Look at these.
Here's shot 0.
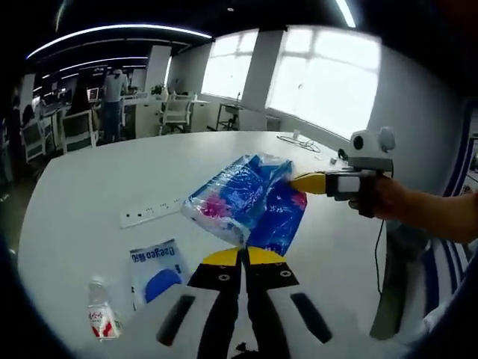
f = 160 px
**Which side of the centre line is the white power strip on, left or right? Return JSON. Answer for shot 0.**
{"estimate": "left"}

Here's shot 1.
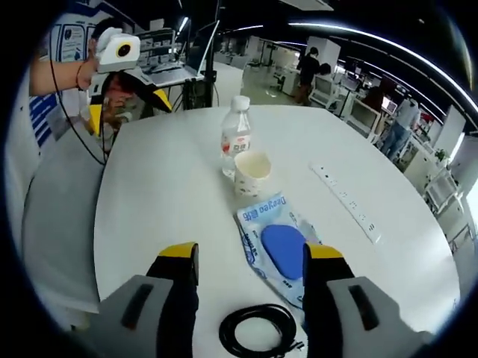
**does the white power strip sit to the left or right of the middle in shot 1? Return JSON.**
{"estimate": "right"}

